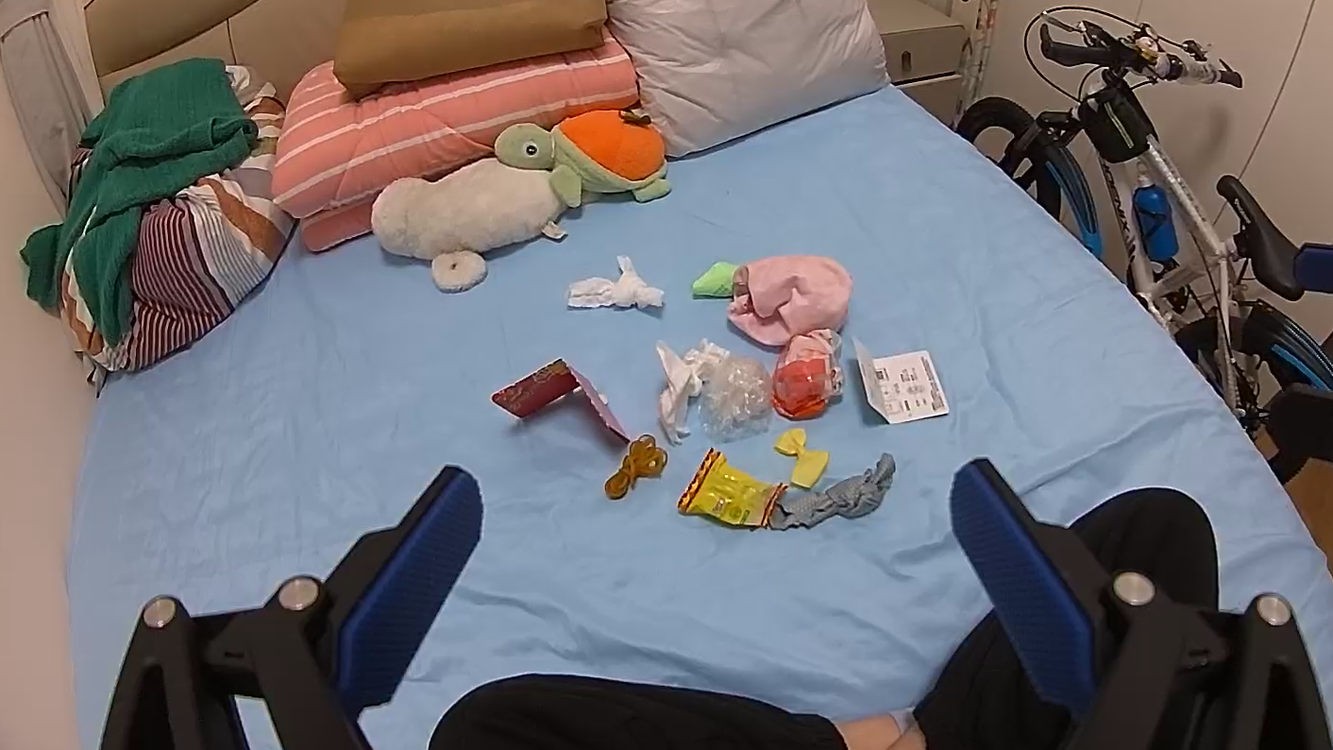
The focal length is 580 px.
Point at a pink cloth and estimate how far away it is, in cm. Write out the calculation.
Pixel: (792, 296)
Endpoints: (732, 301), (850, 301)
Span in pixels = 850 - 732 = 118 px
Real span ~ 13.4 cm
Distance from the camera = focal length * real span / span in pixels = 580 * 13.4 / 118 = 65.9 cm
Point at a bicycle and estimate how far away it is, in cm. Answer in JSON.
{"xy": [1165, 206], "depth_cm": 83.1}
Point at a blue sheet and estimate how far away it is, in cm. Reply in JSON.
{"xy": [240, 414], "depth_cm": 59.4}
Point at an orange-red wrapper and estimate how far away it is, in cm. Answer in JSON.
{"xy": [804, 383], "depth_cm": 56.4}
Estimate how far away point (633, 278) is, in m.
0.692
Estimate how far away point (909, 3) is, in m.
1.427
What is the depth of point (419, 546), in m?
0.084
